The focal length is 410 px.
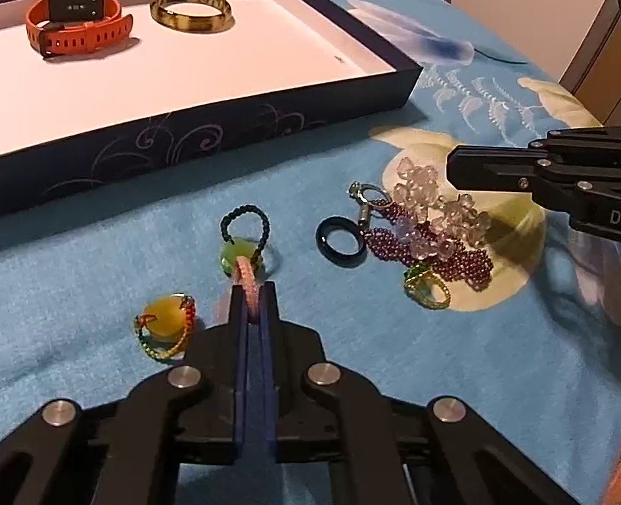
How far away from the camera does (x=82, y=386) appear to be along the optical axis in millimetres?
108

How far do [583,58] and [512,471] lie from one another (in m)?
1.668

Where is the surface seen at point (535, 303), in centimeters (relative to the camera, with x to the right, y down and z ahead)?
(12.1, 3.1, 19.3)

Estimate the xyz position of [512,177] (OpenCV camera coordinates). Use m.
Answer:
(0.094, -0.031, 0.168)

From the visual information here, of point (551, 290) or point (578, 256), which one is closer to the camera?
point (551, 290)

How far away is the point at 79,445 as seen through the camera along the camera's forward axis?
0.062 meters

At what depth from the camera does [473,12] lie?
141.5cm

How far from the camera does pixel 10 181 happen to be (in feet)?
0.383

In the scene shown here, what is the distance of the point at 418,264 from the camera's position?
17.8cm

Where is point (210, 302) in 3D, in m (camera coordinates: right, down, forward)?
(-0.035, 0.018, 0.141)

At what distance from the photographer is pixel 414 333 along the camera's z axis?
0.528 feet

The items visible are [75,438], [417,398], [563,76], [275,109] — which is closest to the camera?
[75,438]

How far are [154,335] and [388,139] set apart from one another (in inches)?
6.81

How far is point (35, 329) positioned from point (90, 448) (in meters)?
0.068

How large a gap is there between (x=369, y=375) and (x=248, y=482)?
2.29 inches

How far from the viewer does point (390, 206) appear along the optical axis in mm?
198

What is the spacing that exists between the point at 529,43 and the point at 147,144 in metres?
1.688

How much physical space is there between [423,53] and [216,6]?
0.627ft

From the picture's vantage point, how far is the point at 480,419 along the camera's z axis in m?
0.072

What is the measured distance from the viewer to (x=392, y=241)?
185 mm

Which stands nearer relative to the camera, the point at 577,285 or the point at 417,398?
the point at 417,398

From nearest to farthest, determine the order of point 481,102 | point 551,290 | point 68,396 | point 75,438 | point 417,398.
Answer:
point 75,438 → point 68,396 → point 417,398 → point 551,290 → point 481,102

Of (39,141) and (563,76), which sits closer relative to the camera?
(39,141)
